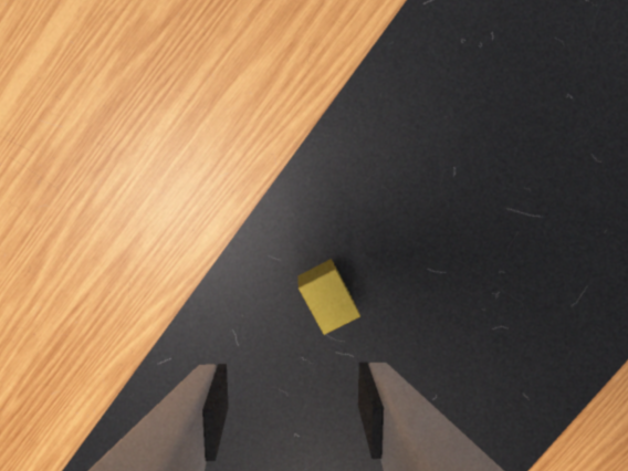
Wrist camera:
Question: Does the surface at (429, 107) fall at a range of less than 20 inches from the camera? Format: JSON
Answer: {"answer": true}

Question: Camera distance of the surface at (197, 46), in inches? Format: JSON
Answer: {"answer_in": 9.2}

Question: Camera distance of the block seen at (327, 296), in inches? Format: JSON
Answer: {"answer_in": 9.1}

Question: Compute the norm of the vector from the block seen at (327, 296) to the surface at (414, 91). Give it in inches. Format: JSON
Answer: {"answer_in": 4.8}

Question: What's the distance from my viewpoint to the surface at (414, 91), in inches? Format: JSON
Answer: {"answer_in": 9.6}

